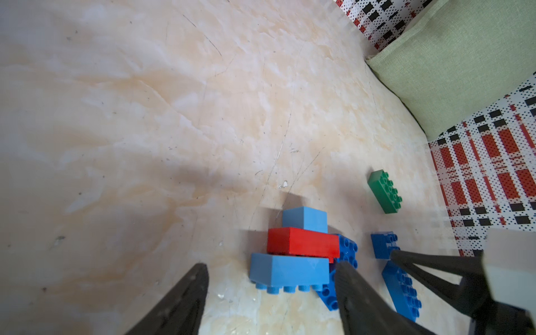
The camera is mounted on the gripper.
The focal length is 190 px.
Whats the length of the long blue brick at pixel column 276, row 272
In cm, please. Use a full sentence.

Judging from the image, the long blue brick at pixel column 276, row 272 is about 6.9 cm long.

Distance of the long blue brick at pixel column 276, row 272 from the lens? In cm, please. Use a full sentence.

In this image, the depth of the long blue brick at pixel column 276, row 272 is roughly 13.7 cm.

